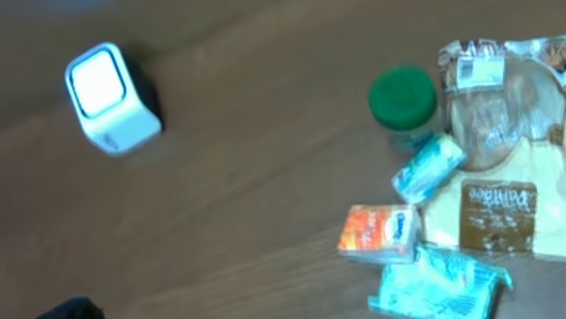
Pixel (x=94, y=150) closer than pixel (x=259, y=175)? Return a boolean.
False
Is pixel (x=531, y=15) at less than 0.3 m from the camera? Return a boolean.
False
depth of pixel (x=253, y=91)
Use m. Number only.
0.654
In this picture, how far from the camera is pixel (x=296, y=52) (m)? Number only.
0.650
